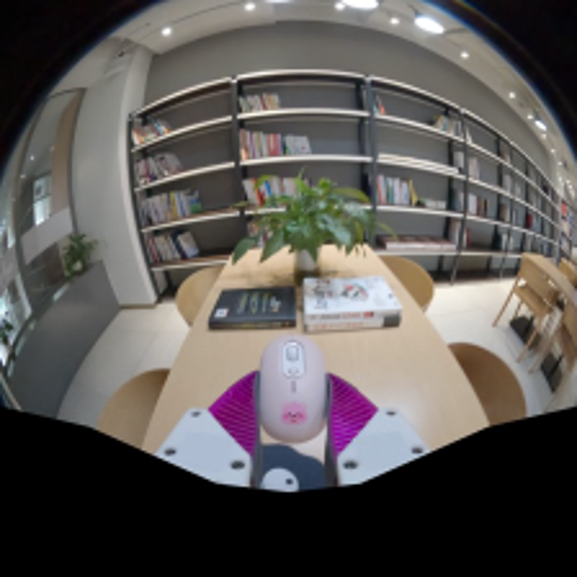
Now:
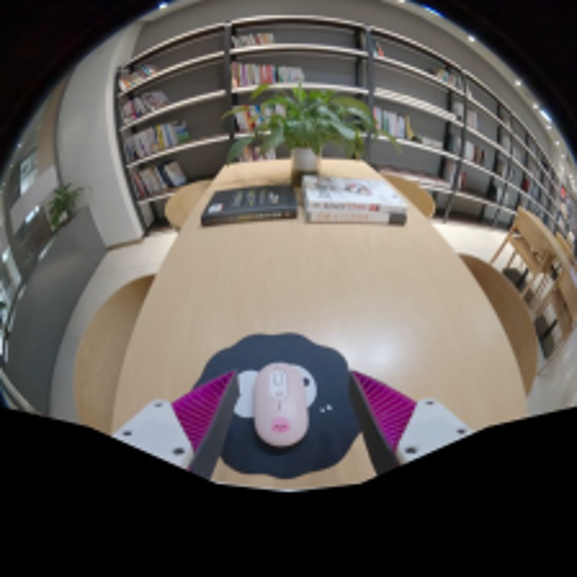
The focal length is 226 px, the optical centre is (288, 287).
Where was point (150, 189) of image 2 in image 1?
[164, 256]
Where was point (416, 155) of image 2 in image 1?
[420, 221]
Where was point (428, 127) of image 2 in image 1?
[431, 188]
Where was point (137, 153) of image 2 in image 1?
[152, 218]
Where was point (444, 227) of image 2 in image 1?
[450, 292]
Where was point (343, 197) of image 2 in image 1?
[340, 305]
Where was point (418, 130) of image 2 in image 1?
[421, 193]
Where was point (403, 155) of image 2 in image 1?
[408, 224]
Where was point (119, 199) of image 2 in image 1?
[134, 263]
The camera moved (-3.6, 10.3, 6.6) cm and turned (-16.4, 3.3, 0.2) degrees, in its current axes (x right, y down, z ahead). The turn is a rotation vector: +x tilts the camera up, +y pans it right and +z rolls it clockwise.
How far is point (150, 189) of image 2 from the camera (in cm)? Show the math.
Same point in image 1: (164, 256)
Lens distortion: too large to triangulate
Depth by eye ≈ 178.8 cm
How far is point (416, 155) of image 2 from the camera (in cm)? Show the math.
Same point in image 1: (420, 221)
Lens distortion: too large to triangulate
Depth by eye ≈ 182.1 cm
